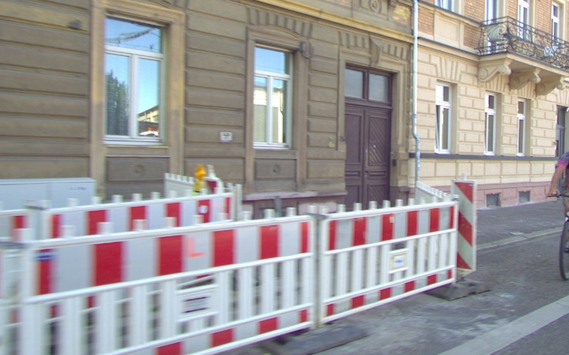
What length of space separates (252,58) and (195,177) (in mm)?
2565

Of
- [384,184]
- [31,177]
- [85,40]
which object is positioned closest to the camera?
[31,177]

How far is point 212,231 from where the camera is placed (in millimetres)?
8006

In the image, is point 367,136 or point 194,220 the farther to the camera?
point 367,136

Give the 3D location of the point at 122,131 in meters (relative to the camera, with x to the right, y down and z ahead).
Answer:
(-2.61, -0.72, 7.84)

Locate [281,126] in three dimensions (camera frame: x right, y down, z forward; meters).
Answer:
(-0.06, -1.01, 9.71)

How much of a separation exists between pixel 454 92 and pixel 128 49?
345 inches

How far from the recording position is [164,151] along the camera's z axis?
760 cm

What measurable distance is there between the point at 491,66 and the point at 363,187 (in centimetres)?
543

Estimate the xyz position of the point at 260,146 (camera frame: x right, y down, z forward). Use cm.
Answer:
(-44, -56, 891)

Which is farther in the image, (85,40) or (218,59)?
(218,59)

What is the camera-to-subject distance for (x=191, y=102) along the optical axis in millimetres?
7782

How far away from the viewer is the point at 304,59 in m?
9.15

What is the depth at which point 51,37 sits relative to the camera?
21.3ft

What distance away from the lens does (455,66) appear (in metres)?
12.3

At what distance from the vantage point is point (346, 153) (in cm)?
1037

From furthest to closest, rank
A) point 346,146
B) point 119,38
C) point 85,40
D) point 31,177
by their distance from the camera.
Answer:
point 346,146 > point 119,38 > point 85,40 > point 31,177

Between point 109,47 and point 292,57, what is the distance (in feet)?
11.5

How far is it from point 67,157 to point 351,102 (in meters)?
5.89

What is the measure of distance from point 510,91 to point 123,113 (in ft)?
38.1

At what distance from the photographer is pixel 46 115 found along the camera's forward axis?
6535 mm

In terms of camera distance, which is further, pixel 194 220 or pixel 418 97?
pixel 418 97

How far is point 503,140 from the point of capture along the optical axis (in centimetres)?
1408
